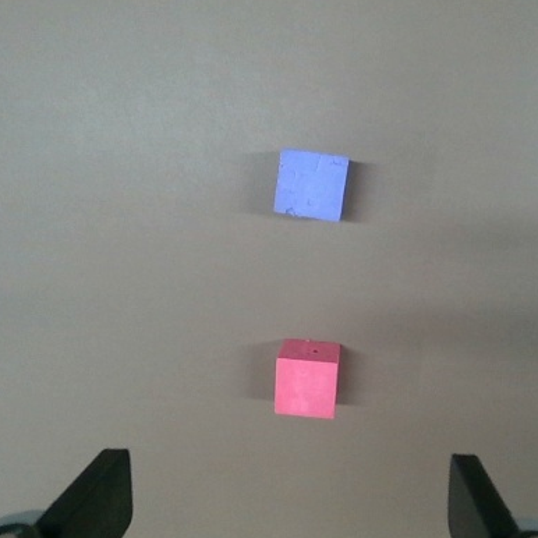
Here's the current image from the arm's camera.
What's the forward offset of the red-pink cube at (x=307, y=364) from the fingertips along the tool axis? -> Around 35.8 cm forward.
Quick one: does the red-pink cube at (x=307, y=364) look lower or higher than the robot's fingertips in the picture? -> The red-pink cube at (x=307, y=364) is higher in the picture.
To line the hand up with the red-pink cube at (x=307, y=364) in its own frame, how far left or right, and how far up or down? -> To line the gripper up with the red-pink cube at (x=307, y=364) in its own frame, it should move 0.7 cm left and 5.1 cm down.
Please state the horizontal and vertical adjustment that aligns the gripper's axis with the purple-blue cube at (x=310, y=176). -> Move the gripper 0.4 cm left and 12.7 cm up.
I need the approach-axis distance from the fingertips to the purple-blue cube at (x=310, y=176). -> Looks like 33.6 cm.
